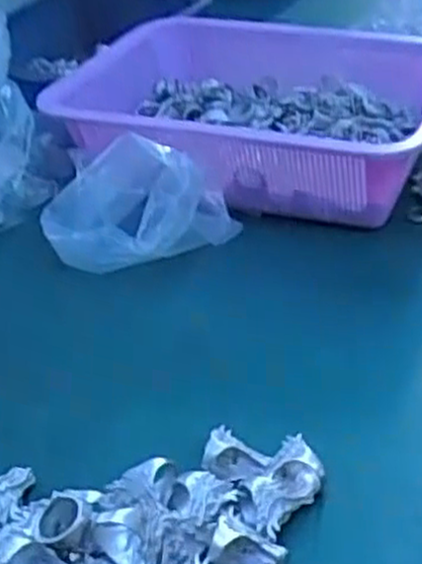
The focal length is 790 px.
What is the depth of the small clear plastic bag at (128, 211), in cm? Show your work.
Edge pixels: (66, 265), (193, 161)
Physical span ≈ 11.8 cm
Apparent span = √((193 - 66)² + (265 - 161)²) = 164 px
Depth = focal length · physical span / apparent span = 790 · 11.8 / 164 = 56.8 cm
